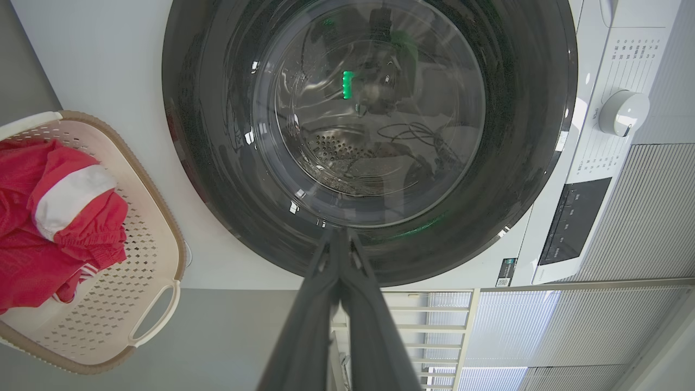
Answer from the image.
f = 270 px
Checking: how far is the basket located at <163, 234> from my camera right now? Roughly is fine.
42 cm
What's the distance to the spot at pixel <207, 90> from the camera position? Roughly is fine.
28 cm
I'd like the distance from the camera to the door located at <370, 114>. Roughly is fine.
33 cm
Estimate the camera's range to the spot at pixel <214, 300>. Roughly is fine.
69 cm
Give an estimate of the distance between the door located at <370, 114> and the basket located at <163, 234>. Roughly is fine.
37 cm
Where along the depth axis is the spot at pixel <579, 150>, counting from the camera? Roughly is fine.
30 cm
